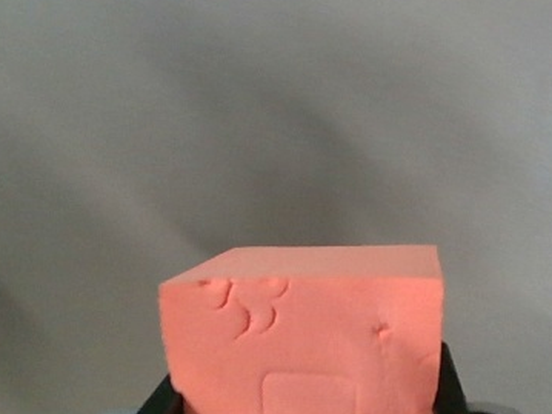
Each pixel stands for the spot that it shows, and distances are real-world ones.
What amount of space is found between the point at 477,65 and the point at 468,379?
14.3 cm

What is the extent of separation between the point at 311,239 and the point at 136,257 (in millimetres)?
94

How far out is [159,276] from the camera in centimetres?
31.7

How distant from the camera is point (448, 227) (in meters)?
0.26

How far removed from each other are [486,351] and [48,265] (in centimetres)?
23.0

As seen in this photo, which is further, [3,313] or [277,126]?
[3,313]

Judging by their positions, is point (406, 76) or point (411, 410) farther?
point (406, 76)

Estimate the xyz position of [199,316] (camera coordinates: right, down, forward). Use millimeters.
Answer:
(-16, 23, 131)

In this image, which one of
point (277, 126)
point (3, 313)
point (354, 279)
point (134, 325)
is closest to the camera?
point (354, 279)

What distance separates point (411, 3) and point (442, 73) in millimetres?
34

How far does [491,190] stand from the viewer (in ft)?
0.84

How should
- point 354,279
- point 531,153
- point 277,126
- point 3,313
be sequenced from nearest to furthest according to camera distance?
1. point 354,279
2. point 531,153
3. point 277,126
4. point 3,313

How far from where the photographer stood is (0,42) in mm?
328

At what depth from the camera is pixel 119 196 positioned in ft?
1.04

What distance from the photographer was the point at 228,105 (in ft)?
0.95

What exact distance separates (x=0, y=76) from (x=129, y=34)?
0.08 metres

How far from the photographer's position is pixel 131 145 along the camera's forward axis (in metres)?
0.31

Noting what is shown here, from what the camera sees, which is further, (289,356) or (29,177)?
(29,177)

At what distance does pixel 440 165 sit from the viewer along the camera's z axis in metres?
0.26

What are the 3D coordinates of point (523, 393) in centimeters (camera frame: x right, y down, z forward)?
(11.2, 8.4, 26.4)

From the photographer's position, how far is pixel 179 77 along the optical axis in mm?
297

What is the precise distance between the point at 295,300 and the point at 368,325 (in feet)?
0.05

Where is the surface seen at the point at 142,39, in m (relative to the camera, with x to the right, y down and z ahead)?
(-0.066, -0.084, 0.301)
